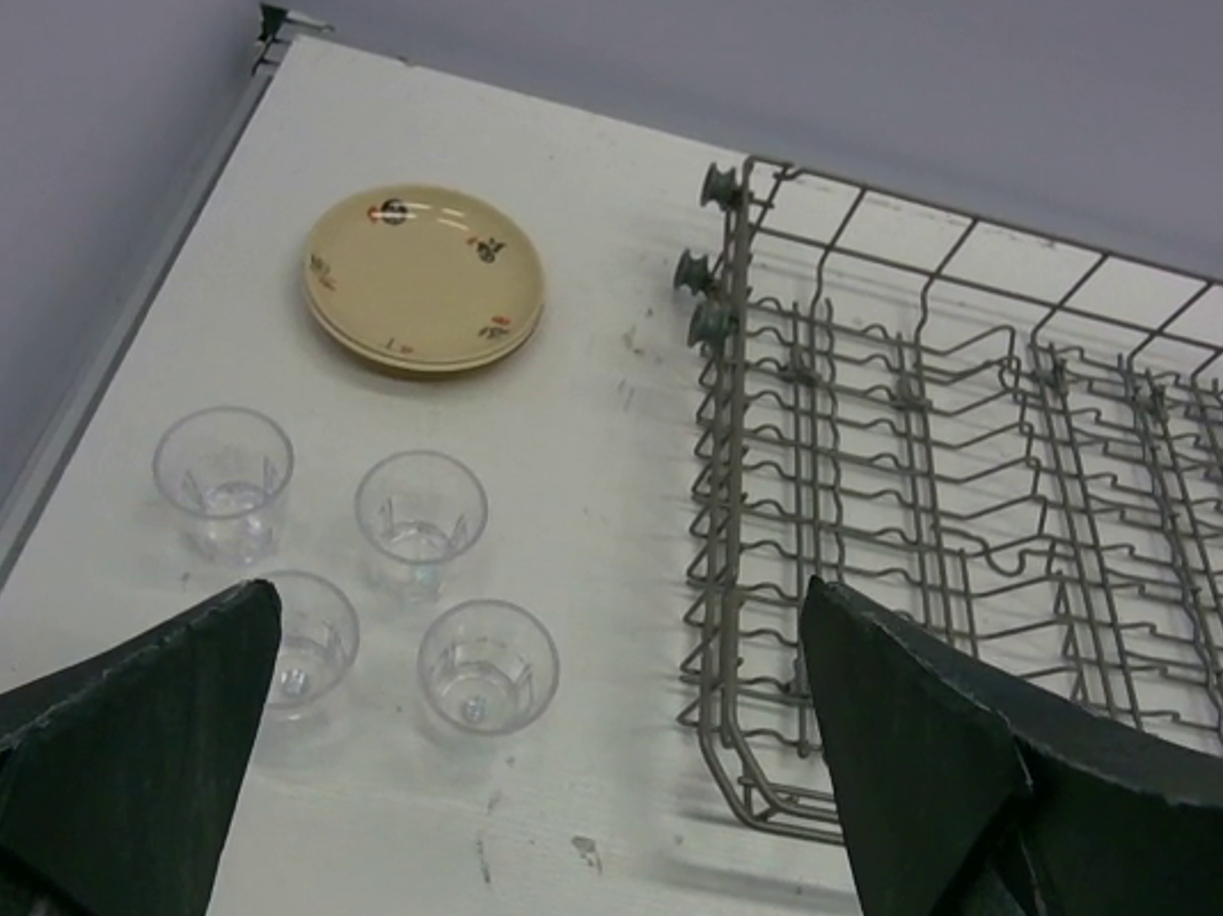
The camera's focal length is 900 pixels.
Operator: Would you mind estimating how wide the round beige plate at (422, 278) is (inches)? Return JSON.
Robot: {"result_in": 5.9}
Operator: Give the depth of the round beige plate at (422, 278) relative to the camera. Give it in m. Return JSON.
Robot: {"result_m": 0.574}
